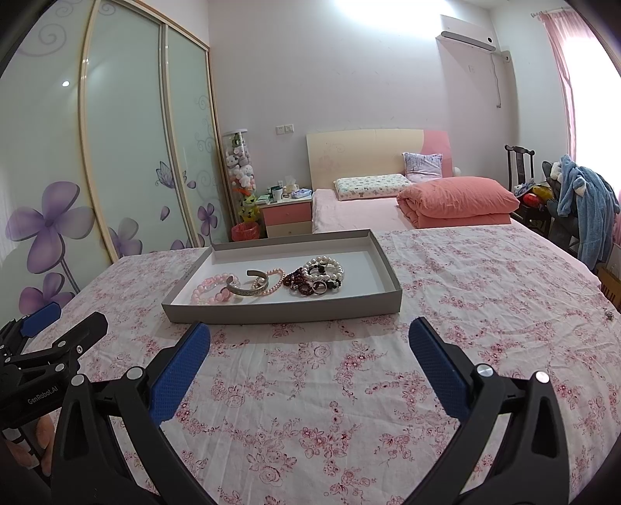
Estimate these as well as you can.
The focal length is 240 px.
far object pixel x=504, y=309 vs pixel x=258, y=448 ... pixel x=504, y=309
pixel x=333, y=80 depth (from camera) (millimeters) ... 1879
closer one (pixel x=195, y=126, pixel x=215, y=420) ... pixel x=215, y=420
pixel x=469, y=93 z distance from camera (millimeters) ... 1780
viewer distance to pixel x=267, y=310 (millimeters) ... 276
